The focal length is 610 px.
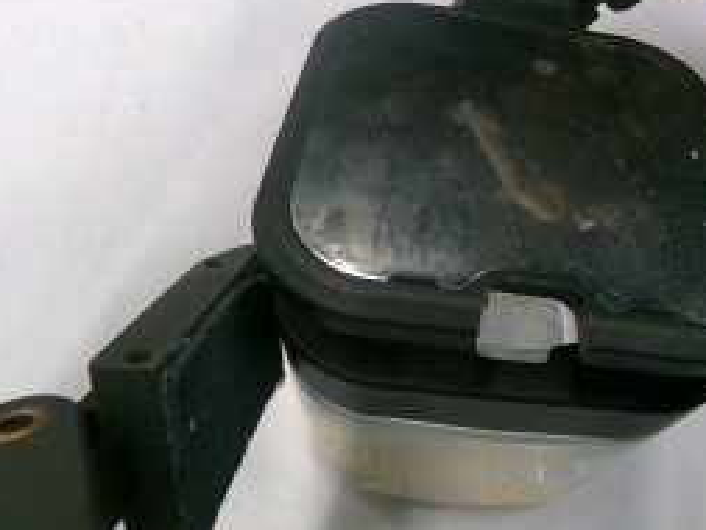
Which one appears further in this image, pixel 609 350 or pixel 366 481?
pixel 366 481

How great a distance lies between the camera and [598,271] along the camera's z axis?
7.5cm

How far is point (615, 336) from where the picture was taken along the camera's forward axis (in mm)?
71

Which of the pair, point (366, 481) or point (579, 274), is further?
point (366, 481)

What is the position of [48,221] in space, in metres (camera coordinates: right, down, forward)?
(-0.091, -0.013, 0.200)

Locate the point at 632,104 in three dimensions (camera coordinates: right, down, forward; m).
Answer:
(0.044, -0.026, 0.091)

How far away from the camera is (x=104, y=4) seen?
0.827 ft

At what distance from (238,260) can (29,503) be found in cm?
4.5

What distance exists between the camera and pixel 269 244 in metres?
0.080

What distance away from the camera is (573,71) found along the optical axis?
0.095 m

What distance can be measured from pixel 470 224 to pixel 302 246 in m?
0.022

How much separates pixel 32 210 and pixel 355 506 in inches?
5.27

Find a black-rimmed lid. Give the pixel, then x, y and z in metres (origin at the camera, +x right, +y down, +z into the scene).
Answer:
[512,168], at (0.023, -0.014, 0.084)

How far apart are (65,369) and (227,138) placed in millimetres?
89

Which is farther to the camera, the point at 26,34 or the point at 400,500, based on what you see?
the point at 26,34

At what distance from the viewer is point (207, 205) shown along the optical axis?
20.2 cm

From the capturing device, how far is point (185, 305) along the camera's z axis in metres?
0.084

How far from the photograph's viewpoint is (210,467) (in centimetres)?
8.1
